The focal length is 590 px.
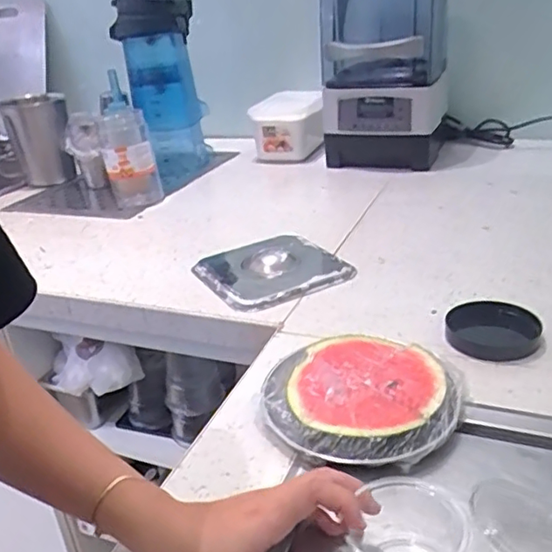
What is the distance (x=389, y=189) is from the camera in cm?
97.1

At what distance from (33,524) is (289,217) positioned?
70.1cm

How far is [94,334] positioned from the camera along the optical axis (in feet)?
2.548

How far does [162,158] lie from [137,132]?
136 millimetres

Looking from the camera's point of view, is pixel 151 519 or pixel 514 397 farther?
pixel 514 397

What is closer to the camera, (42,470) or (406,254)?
(42,470)

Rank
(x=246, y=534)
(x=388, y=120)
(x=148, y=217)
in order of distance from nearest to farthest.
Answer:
(x=246, y=534) < (x=148, y=217) < (x=388, y=120)

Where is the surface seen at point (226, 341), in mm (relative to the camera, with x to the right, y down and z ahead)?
(-57, 76, 682)

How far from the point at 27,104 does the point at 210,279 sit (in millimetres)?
703

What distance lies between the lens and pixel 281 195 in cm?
111.6

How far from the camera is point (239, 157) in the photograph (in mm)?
1255

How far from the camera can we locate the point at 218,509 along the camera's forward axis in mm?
367

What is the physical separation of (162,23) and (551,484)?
1046 millimetres

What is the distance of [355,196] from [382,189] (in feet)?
0.153

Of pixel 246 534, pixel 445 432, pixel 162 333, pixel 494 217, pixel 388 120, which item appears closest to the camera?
pixel 246 534

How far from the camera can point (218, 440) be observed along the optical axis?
1.596 ft

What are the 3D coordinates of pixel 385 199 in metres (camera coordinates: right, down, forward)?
(0.173, -0.121, 0.927)

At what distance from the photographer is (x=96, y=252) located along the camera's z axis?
879 millimetres

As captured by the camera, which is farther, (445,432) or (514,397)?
(514,397)

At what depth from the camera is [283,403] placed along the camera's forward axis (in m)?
0.495

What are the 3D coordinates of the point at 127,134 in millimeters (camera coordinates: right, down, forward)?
(-270, -256, 1065)

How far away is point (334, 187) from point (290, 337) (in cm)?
50.2

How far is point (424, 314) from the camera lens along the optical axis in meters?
0.639
